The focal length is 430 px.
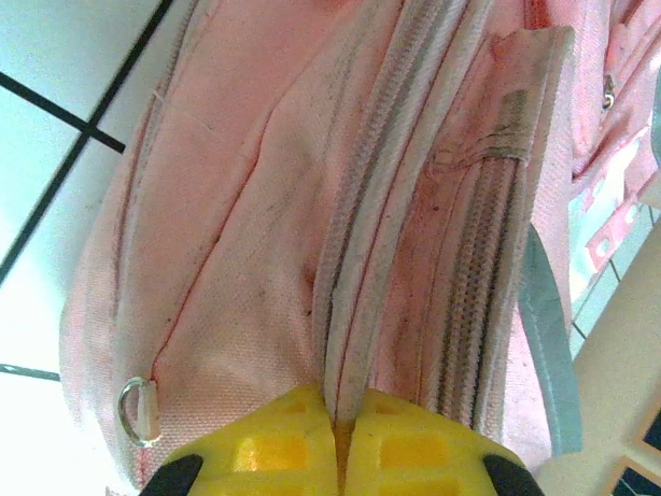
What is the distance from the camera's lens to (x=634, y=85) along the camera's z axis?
228 mm

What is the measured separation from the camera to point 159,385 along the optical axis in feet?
0.328

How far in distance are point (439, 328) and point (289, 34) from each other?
0.391 ft

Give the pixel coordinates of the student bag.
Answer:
[229,209]

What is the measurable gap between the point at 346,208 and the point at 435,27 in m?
0.039

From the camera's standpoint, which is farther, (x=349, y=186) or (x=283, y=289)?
(x=283, y=289)

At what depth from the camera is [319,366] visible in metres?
0.083

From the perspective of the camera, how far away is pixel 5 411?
0.174m

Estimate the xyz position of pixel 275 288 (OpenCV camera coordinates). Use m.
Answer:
(-0.014, 0.010, 0.105)

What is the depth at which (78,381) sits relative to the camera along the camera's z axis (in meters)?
0.134

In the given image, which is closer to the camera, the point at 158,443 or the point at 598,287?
the point at 158,443

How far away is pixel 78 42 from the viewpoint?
14.6 centimetres

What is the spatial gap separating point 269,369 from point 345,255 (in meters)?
0.036

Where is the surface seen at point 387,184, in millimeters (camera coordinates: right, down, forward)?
(11, -12, 81)

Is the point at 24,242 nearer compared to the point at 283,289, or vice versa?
the point at 283,289

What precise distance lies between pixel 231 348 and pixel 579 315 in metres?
0.608

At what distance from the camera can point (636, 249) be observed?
63.6 centimetres

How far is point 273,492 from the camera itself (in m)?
0.058
